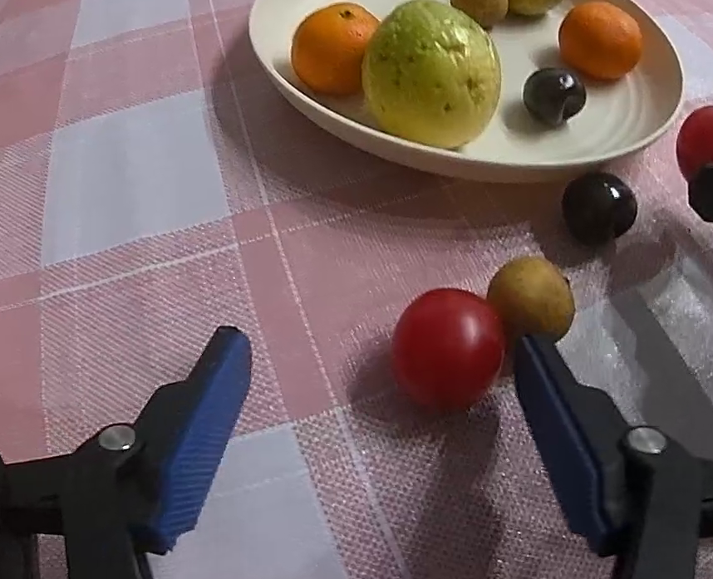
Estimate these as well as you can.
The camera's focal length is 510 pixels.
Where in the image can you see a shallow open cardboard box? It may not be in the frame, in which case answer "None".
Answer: None
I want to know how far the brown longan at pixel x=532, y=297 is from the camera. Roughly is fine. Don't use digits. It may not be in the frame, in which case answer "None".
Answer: thirteen centimetres
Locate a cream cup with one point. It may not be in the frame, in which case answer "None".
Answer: None
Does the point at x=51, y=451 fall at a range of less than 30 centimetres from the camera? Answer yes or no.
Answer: yes
